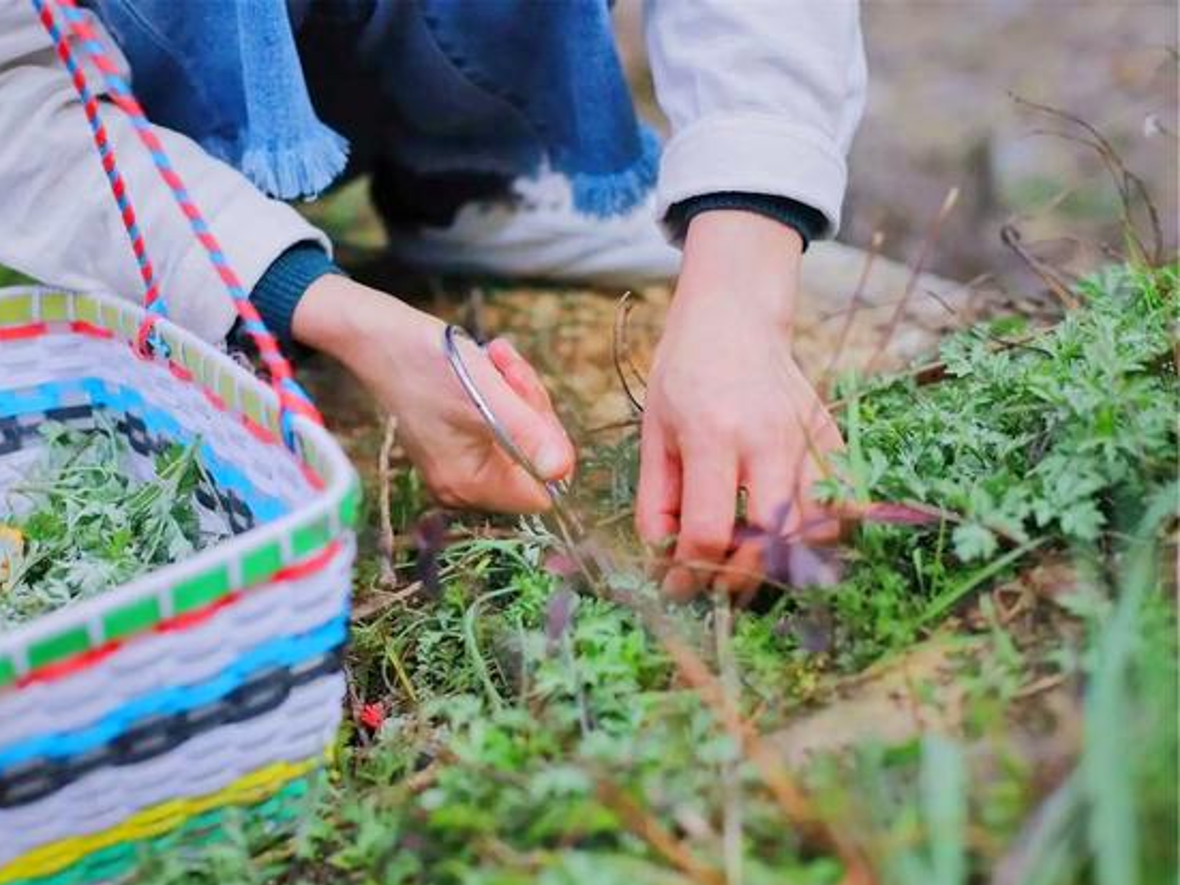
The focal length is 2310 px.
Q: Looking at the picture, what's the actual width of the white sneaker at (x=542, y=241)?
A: 8 cm.
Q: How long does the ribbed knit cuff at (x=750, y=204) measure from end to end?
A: 9 cm.
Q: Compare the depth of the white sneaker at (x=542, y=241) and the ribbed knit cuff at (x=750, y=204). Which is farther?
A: The white sneaker.
